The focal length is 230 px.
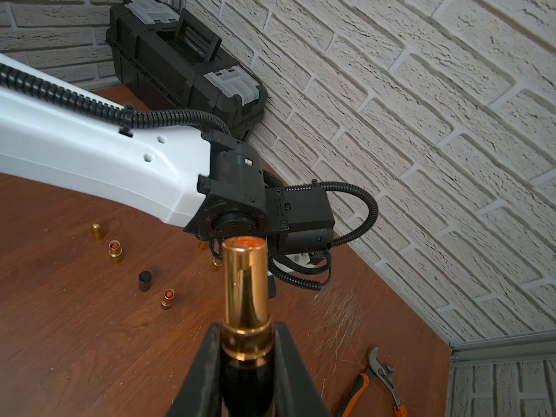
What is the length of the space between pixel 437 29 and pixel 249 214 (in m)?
0.479

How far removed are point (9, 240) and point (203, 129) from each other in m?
0.423

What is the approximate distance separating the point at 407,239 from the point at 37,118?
2.303ft

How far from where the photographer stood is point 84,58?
573mm

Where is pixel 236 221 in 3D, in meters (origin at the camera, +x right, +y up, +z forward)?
(-0.034, -0.010, 0.185)

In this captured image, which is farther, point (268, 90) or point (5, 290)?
point (268, 90)

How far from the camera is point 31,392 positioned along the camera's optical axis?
0.277m

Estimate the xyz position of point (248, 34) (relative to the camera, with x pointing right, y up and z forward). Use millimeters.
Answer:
(-81, 432, 612)

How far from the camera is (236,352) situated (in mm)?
75

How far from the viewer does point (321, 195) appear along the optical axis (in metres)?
0.239

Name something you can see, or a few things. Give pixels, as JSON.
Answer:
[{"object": "lipstick", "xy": [245, 282]}]

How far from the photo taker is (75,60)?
55.6cm

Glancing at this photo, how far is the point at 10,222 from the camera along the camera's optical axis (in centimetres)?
34.8

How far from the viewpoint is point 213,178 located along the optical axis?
0.177 m

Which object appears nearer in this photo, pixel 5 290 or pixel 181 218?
pixel 181 218

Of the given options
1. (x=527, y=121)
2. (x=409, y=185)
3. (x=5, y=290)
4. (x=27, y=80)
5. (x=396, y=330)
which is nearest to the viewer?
(x=27, y=80)

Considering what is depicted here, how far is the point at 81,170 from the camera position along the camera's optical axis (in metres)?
0.129

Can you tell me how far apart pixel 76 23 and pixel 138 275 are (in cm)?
60.0
